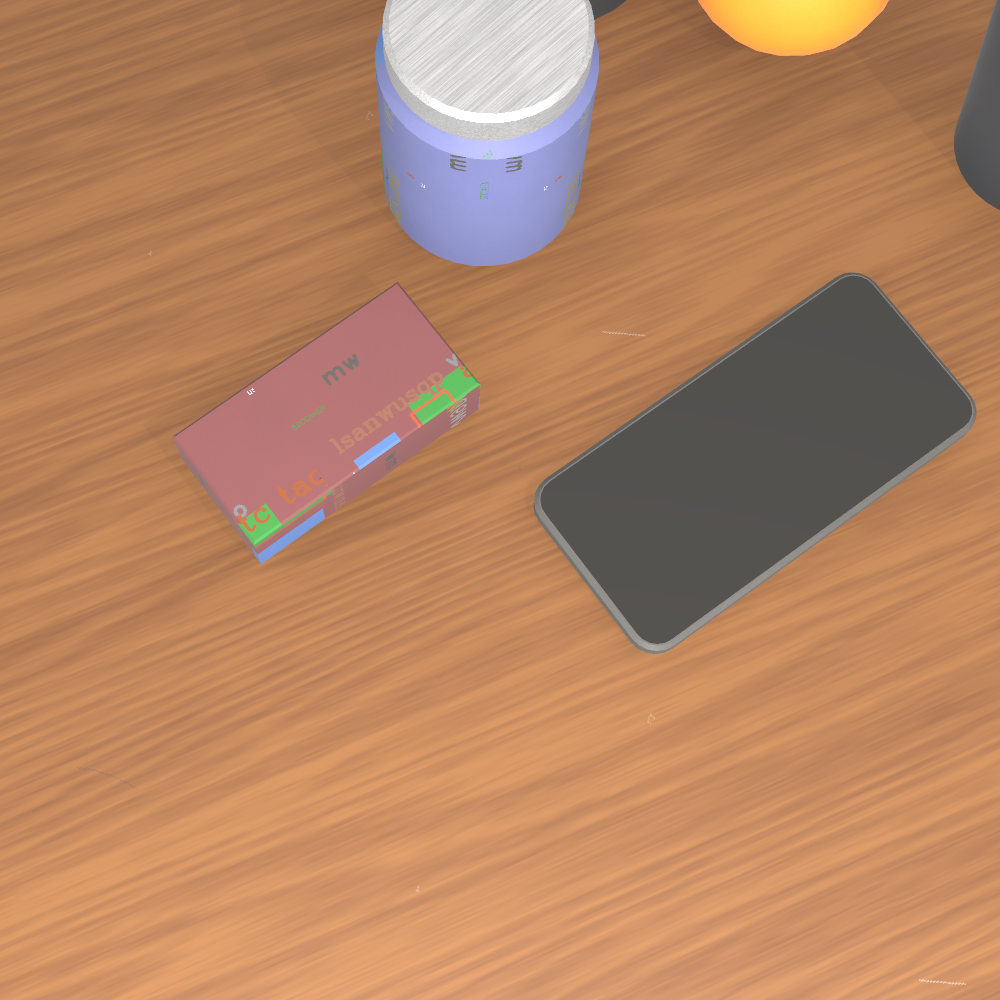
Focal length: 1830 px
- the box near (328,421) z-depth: 604 mm
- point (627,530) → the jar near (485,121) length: 147 mm
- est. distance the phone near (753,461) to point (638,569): 55 mm
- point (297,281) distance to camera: 646 mm
